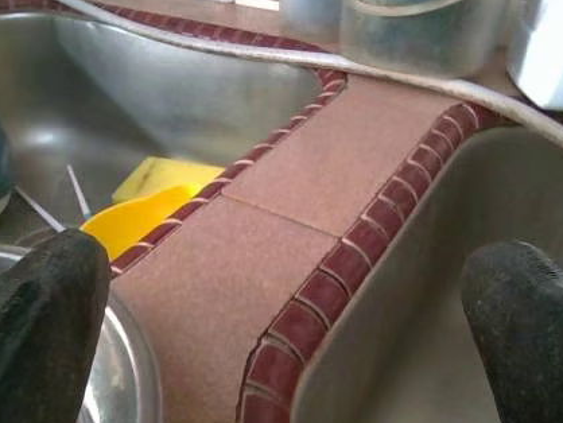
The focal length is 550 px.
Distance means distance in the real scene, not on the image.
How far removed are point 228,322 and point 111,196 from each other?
1.166ft

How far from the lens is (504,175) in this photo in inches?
13.23

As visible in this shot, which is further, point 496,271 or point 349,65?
point 349,65

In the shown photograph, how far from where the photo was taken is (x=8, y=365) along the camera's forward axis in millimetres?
61

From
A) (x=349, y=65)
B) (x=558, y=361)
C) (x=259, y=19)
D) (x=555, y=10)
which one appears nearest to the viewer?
(x=558, y=361)

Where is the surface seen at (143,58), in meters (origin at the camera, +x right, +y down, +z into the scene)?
(-0.122, -0.135, 0.473)

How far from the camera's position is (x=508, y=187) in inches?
13.41

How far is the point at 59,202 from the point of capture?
19.69 inches

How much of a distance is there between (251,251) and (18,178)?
394mm

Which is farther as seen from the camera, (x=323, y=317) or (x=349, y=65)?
(x=349, y=65)

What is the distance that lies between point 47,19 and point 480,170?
1.375 feet

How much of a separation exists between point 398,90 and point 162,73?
0.733 ft

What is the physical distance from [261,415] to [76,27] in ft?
1.493

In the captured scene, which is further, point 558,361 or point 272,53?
point 272,53

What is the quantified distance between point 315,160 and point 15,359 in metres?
0.221

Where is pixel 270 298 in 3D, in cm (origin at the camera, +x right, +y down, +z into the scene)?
(-0.4, 3.1, 19.4)

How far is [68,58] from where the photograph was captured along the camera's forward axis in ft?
1.716

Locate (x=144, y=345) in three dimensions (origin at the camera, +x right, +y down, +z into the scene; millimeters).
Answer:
(-40, 39, 156)

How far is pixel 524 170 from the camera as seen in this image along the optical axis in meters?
0.333

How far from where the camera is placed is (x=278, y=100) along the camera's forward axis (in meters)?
0.414

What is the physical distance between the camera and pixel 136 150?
0.532 metres

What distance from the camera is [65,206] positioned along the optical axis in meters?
0.496

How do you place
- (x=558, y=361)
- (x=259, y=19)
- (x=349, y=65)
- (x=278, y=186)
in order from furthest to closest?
(x=259, y=19), (x=349, y=65), (x=278, y=186), (x=558, y=361)
